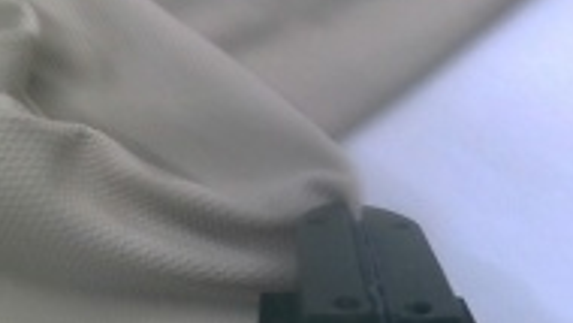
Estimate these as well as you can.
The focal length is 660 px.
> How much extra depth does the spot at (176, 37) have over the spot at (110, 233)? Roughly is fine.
Something like 3cm.
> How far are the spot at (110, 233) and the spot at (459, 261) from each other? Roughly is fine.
~7cm
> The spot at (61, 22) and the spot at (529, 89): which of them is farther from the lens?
It would be the spot at (529, 89).
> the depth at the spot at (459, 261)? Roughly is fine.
Roughly 13cm.
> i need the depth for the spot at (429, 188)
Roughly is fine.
About 14cm.
